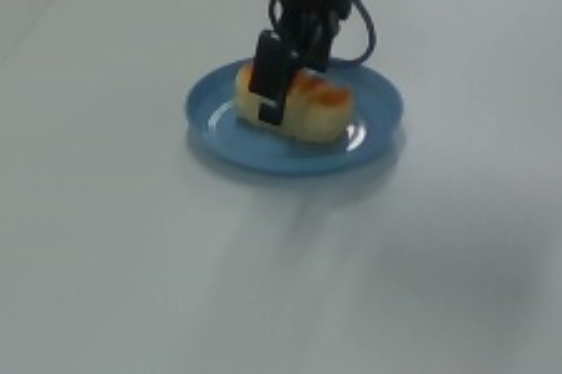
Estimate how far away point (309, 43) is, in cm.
130.2
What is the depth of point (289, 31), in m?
1.280
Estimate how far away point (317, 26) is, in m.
1.299
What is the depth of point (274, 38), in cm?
126.9
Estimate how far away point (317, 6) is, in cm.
126.8
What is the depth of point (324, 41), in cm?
138.2
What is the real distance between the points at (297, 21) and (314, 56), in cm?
12.3
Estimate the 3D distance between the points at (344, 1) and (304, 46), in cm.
5.3
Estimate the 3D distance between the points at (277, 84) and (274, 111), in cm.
4.6
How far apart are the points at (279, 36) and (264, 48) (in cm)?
1.7
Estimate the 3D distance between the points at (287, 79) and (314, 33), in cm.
4.4
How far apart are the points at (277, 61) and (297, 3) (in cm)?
5.0
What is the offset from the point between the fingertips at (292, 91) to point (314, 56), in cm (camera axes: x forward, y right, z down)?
1.7, 2.3, -3.4
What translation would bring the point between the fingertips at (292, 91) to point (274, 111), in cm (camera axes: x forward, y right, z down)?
-5.0, -2.3, 2.4
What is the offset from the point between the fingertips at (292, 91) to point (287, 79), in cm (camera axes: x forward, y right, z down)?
-7.2, -1.5, -0.1
